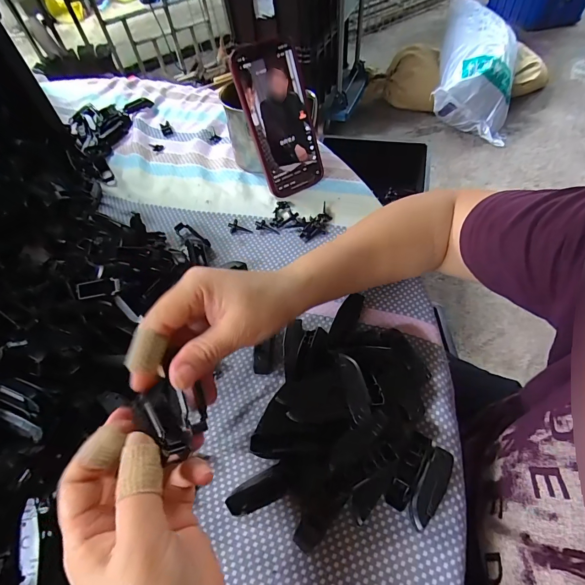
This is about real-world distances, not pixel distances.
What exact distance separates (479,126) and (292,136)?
6.050 ft

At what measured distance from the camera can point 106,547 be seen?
166mm

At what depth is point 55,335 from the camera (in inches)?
11.57

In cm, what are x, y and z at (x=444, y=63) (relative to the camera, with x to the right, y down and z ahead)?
(77.2, -116.3, 176.4)

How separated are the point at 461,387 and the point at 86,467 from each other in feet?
1.584

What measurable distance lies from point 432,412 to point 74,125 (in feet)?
2.227

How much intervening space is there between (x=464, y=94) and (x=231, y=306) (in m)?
1.949

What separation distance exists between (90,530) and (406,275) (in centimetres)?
29.4

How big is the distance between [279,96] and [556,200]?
11.72 inches

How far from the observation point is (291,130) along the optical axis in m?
0.416

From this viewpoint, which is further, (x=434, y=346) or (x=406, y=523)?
(x=434, y=346)

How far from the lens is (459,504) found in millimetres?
248

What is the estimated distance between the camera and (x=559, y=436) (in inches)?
9.29

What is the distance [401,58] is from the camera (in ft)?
6.417

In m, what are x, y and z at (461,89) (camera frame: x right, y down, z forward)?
(0.810, -0.975, 1.666)

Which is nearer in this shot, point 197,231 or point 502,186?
point 197,231

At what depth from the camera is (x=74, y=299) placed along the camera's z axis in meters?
0.309

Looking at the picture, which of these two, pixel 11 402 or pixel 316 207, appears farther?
pixel 316 207

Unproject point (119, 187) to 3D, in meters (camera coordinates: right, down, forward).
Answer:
(-0.240, -0.145, 0.481)

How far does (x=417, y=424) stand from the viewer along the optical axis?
0.279m

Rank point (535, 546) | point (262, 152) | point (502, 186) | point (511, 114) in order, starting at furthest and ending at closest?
point (511, 114) > point (502, 186) > point (262, 152) > point (535, 546)

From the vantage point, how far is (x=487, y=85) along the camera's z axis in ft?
5.495

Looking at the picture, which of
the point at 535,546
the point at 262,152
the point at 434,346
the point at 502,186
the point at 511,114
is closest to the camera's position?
the point at 535,546
